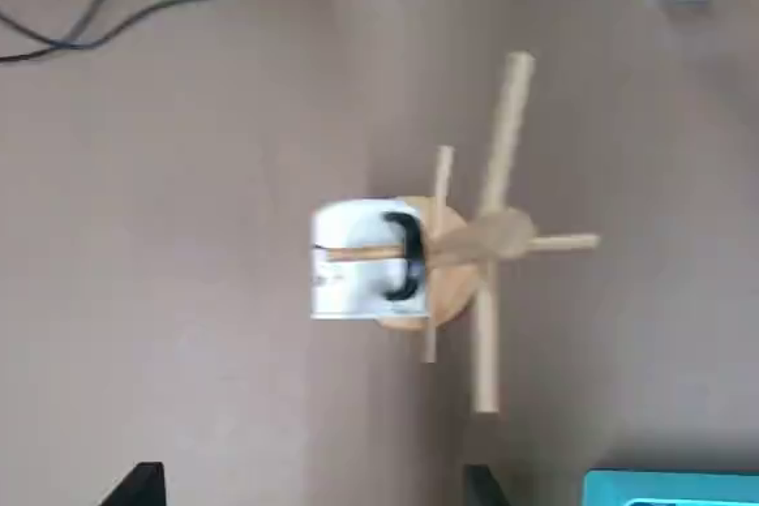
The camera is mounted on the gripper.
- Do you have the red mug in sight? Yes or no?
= no
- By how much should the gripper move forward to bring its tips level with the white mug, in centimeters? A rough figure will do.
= 20
